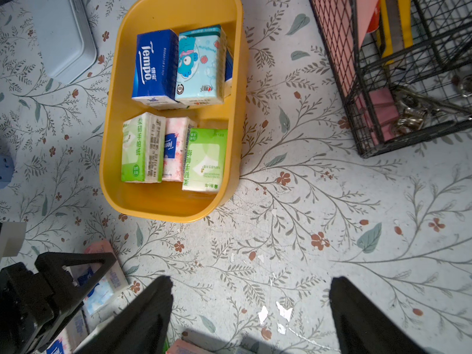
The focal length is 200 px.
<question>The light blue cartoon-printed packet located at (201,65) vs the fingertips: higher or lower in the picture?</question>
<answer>The light blue cartoon-printed packet located at (201,65) is higher in the picture.</answer>
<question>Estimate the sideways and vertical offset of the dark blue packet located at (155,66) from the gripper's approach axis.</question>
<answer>The sideways and vertical offset from the gripper's axis to the dark blue packet located at (155,66) is 11.6 centimeters left and 8.9 centimeters up.</answer>
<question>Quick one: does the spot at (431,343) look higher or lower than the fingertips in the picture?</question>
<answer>The spot at (431,343) is lower in the picture.</answer>
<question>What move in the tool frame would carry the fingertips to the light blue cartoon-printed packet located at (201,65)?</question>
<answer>The gripper should go 5.9 centimeters left, 9.0 centimeters up and 17.9 centimeters forward.</answer>
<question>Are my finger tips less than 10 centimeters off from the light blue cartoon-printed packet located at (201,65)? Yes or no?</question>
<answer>No</answer>
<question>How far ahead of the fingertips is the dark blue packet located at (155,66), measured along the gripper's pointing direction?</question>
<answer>19.5 centimeters ahead.</answer>
